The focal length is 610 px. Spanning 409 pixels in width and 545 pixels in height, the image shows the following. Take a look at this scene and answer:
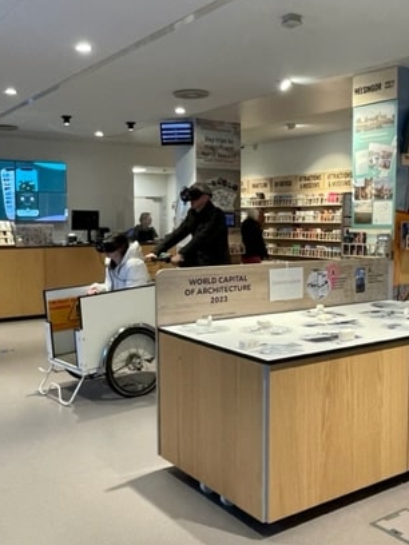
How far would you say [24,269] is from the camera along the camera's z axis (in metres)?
9.07

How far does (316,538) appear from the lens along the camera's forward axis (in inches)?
112

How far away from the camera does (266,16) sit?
14.6 ft

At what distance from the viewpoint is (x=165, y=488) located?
343 centimetres

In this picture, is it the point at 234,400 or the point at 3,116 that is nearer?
the point at 234,400

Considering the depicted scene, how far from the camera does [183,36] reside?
4963mm

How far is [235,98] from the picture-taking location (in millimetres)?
7437

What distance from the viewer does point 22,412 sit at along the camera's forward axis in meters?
4.86

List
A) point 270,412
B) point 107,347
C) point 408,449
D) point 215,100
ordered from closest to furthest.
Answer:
point 270,412 → point 408,449 → point 107,347 → point 215,100

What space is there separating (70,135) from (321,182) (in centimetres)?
468

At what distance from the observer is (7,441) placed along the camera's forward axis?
423 centimetres

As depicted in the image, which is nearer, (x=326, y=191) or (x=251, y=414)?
(x=251, y=414)

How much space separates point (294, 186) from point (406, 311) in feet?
27.1

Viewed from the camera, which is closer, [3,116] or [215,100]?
[215,100]

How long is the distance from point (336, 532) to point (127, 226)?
1000cm

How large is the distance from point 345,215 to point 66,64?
213 inches

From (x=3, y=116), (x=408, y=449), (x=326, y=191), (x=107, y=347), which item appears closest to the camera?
(x=408, y=449)

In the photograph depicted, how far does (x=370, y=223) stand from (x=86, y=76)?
11.0 ft

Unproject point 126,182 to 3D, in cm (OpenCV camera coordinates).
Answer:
(-156, -181, 1231)

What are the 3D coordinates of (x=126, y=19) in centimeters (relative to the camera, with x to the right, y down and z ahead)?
(-58, -188, 456)

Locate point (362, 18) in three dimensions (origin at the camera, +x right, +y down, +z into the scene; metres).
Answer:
(1.18, -1.89, 4.45)

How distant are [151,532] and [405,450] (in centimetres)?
147

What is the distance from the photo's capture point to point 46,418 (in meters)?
4.70
